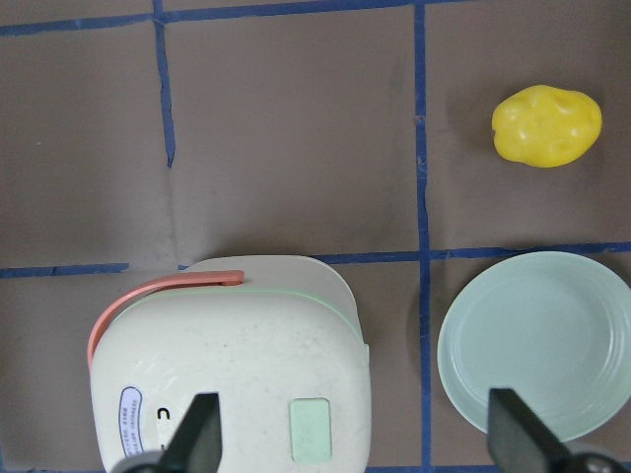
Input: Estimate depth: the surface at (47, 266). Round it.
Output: Around 0.48 m.
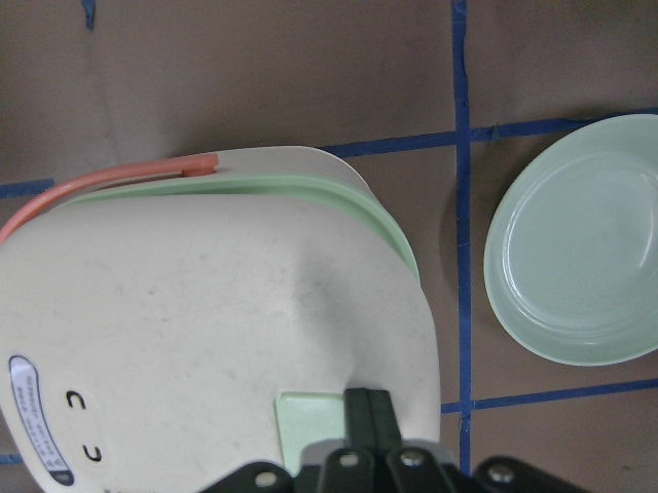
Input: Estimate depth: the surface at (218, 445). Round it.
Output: Around 0.19 m.
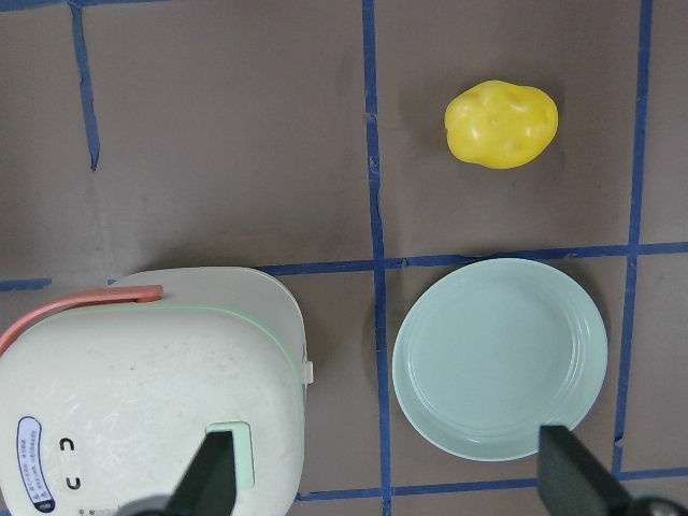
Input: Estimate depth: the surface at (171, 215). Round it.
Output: Around 0.45 m.
